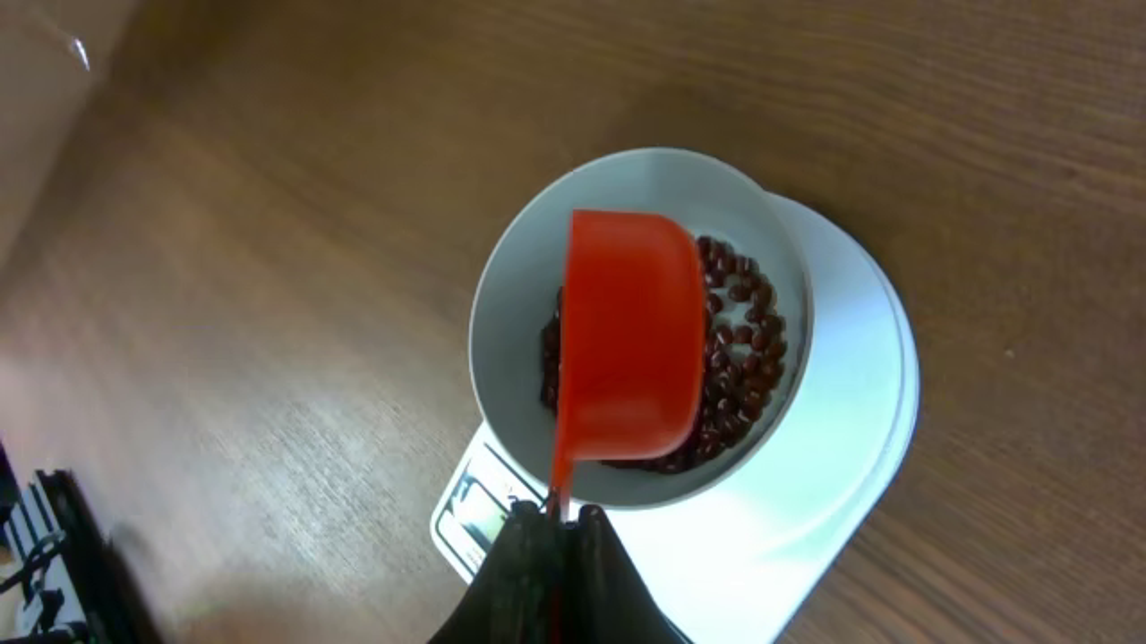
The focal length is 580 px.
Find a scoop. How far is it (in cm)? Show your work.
Position in the image: (634, 287)
Opposite edges: (625, 459), (639, 214)
Size in pixels = √((639 − 625)² + (459 − 214)²) = 245 px
Physical size ≈ 5.8 cm
Depth = focal length × physical size ÷ size in pixels = 580 × 5.8 ÷ 245 = 13.7 cm
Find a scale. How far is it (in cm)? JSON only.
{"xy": [735, 548], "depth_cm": 20.6}
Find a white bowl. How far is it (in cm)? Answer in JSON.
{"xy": [670, 181], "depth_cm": 20.5}
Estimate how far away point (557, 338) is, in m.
0.239
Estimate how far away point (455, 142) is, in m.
0.372
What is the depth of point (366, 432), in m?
0.352
